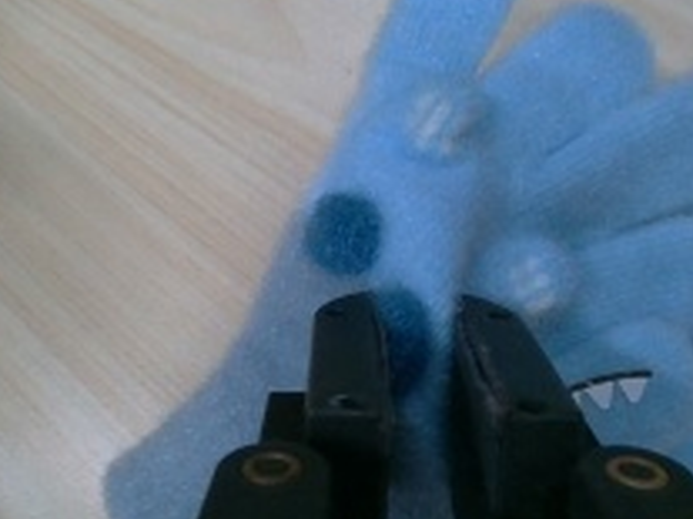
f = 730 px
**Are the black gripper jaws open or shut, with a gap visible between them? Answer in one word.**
Open

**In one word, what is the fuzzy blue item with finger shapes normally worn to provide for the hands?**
Warmth

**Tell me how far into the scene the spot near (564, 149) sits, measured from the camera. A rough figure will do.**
about 0.10 meters

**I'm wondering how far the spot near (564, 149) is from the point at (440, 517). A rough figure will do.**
about 0.05 meters

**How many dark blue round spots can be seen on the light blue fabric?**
There are two dark blue round spots.

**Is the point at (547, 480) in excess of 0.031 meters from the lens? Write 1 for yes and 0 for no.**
1

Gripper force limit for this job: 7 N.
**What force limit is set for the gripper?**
The gripper force limit is 7 N.

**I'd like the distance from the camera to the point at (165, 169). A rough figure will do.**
about 0.17 meters

